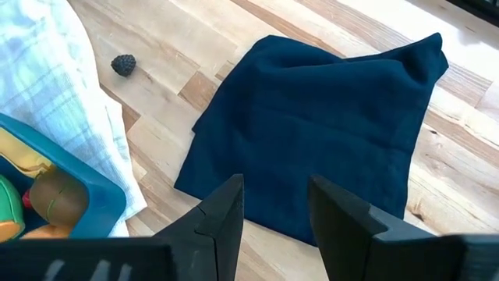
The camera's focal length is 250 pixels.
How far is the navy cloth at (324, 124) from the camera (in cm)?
26.8
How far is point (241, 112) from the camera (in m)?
0.272
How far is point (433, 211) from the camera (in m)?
0.253
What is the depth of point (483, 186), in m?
0.254
